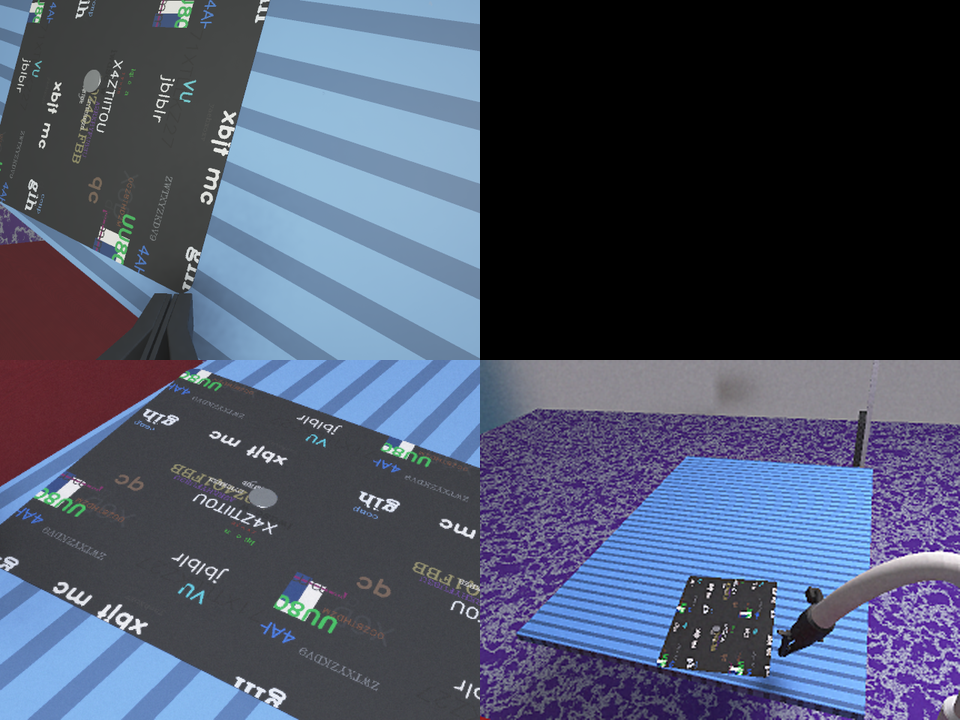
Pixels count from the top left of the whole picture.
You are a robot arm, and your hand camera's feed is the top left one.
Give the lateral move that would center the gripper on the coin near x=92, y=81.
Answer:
Left: 10.8 cm.
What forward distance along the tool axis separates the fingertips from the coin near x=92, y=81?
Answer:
15.8 cm.
